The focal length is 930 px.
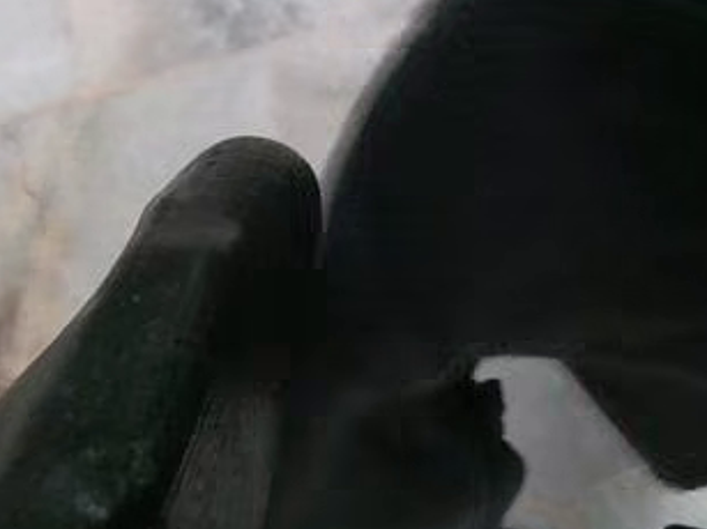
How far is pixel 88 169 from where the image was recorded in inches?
31.68

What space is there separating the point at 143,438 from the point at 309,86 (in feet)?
2.541

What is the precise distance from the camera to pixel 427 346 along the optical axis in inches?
4.02

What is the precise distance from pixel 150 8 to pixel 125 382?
2.708 feet

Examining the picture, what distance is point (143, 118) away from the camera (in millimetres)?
813

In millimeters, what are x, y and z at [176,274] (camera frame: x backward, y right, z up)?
(-72, -13, -1)

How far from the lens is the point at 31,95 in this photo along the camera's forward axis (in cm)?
82.1

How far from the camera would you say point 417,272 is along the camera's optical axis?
9.7 cm

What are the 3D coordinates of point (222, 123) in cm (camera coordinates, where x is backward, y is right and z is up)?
(-81.0, -11.1, 12.2)

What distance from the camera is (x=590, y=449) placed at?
726 mm

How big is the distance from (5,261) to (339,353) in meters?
0.739

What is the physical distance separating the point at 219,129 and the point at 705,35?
2.483 ft

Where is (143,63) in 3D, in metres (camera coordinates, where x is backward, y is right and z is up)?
(-0.824, -0.181, 0.176)

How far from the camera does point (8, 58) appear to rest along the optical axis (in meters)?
0.830

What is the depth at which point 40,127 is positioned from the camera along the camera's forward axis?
81.5 centimetres

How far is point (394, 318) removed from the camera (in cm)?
10.0
